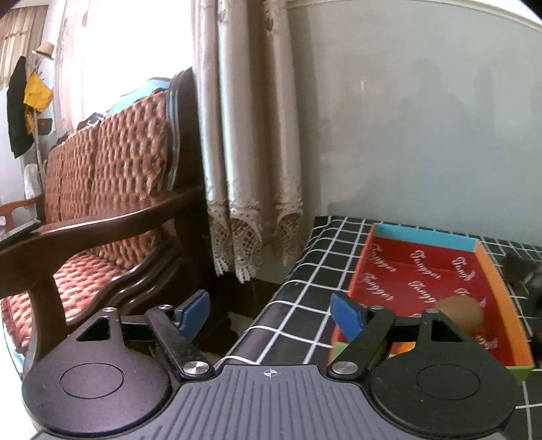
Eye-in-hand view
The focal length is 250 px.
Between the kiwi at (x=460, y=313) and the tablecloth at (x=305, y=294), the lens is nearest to the kiwi.
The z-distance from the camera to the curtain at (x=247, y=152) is 0.472 m.
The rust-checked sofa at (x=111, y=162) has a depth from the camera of 0.666 m.
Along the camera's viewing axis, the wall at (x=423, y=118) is 0.411 m out.
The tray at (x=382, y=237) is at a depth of 0.336 m.
